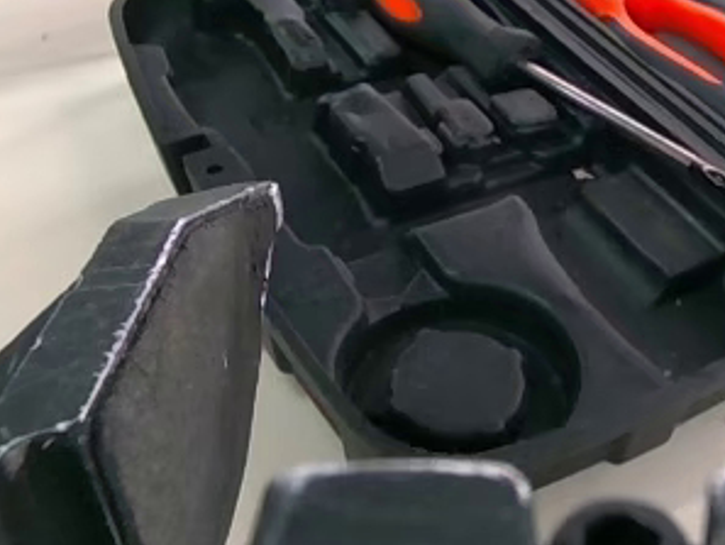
### How far away does pixel <333, 233> sit from the point where this was shot? Tell me briefly.
That's 28.9 centimeters.

### How far away does pixel <164, 108> sit from the point where this was shot? Tell me briefly.
That's 30.7 centimeters.

### How far away does pixel <362, 248> sit from the point where this was shot? Tell me briefly.
That's 28.3 centimeters.

### How far away does pixel <40, 86> sit from the point where this was shot? Tell me briefly.
That's 36.0 centimeters.

